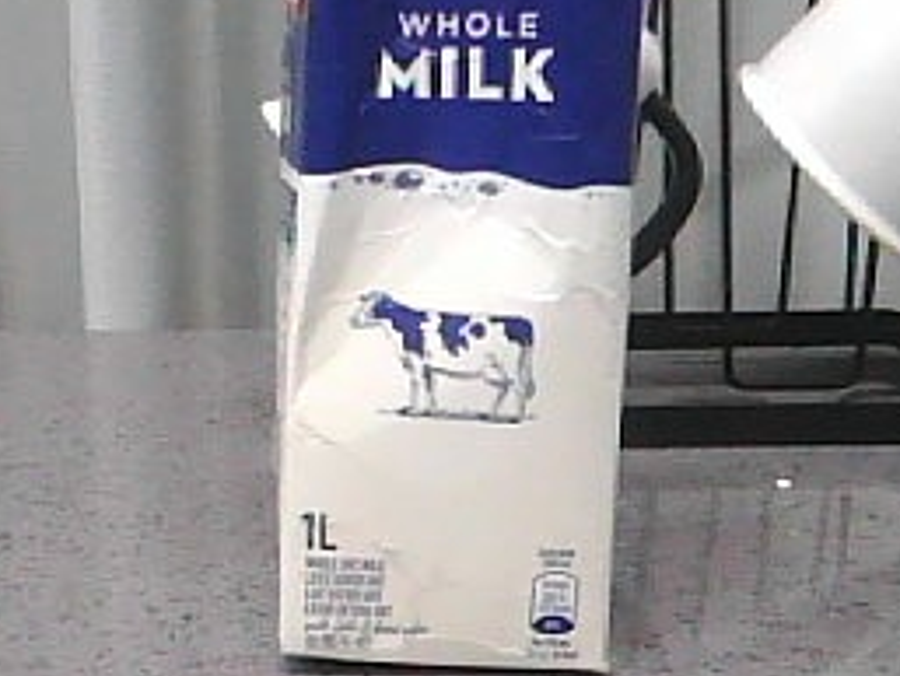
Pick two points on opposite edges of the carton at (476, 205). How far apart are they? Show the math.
Real size ≈ 7.0 cm
Edges: (290, 196), (632, 214)
Size in pixels = √((632 − 290)² + (214 − 196)²) = 342 px
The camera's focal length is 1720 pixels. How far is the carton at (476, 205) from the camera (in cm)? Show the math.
Depth = focal length × real size / size in pixels = 1720 × 7.0 / 342 = 35.2 cm
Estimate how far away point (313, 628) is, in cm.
38.9
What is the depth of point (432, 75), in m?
0.35
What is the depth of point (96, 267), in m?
0.72
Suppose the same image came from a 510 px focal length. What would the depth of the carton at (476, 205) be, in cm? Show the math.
Depth = focal length × real size / size in pixels = 510 × 7.0 / 342 = 10.4 cm
